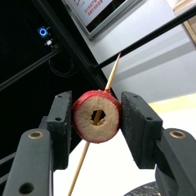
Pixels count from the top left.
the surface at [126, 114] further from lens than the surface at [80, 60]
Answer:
No
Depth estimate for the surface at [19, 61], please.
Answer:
1.34 m
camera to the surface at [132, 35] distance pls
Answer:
1.49 m
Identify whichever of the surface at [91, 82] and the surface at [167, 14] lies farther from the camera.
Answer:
The surface at [91, 82]
